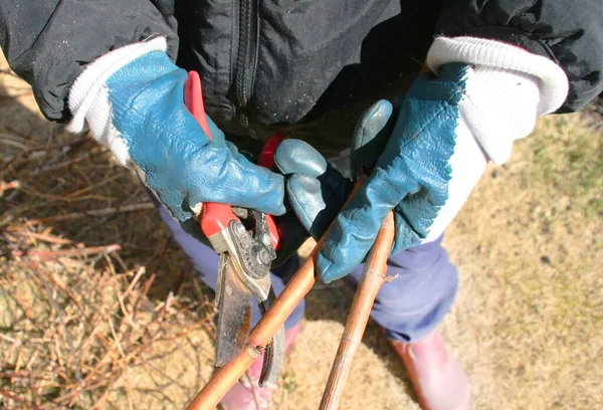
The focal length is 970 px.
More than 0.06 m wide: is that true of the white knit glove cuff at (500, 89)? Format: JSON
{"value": true}
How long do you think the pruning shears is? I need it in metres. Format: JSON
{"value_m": 0.21}
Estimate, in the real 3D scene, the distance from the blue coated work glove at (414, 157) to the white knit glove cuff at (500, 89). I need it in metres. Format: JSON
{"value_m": 0.07}
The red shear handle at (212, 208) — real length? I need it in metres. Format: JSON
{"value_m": 0.13}
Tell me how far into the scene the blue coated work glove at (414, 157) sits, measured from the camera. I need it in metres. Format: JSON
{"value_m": 0.61}
